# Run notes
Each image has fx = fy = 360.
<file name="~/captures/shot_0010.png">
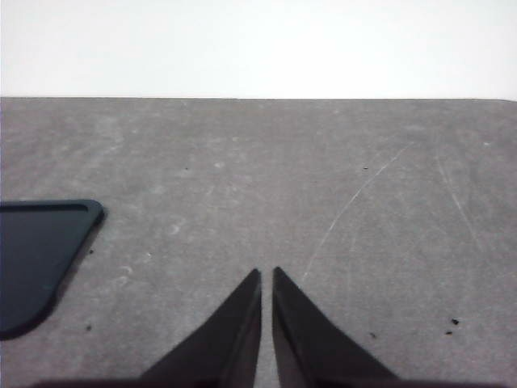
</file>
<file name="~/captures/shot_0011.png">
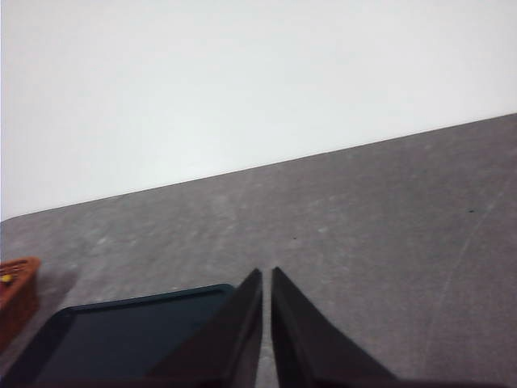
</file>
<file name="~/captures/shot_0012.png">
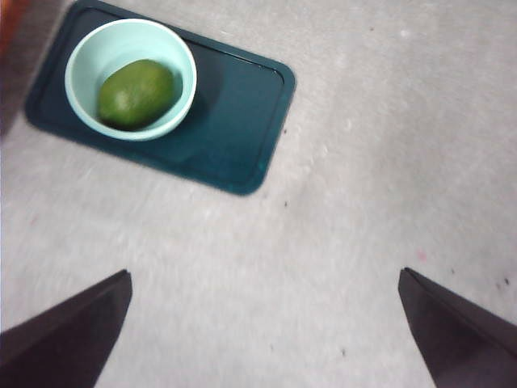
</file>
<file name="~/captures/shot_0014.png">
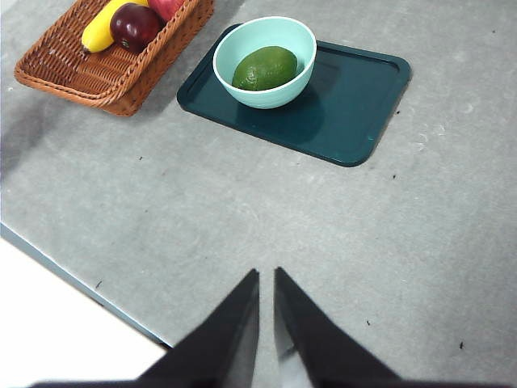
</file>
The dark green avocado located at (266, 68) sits 0.412 metres from the camera.
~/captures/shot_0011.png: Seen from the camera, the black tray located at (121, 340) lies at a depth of 0.422 metres.
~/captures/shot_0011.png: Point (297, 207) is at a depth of 0.585 metres.
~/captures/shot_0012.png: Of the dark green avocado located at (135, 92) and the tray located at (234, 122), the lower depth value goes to the dark green avocado.
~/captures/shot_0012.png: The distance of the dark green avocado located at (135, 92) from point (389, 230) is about 0.300 metres.
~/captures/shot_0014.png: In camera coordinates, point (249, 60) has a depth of 0.421 metres.
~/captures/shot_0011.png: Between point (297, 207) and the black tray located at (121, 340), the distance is 0.309 metres.
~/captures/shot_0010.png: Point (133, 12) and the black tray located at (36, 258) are 0.484 metres apart.
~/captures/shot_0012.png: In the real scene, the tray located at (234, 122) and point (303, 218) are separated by 0.131 metres, point to point.
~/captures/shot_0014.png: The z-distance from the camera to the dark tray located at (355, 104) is 0.429 metres.
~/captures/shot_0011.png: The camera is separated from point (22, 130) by 0.821 metres.
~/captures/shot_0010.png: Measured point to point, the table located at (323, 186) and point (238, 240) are 0.137 metres apart.
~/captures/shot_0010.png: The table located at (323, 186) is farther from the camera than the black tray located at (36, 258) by 0.116 metres.
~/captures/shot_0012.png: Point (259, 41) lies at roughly 0.428 metres from the camera.
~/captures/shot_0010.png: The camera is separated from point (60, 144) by 0.512 metres.
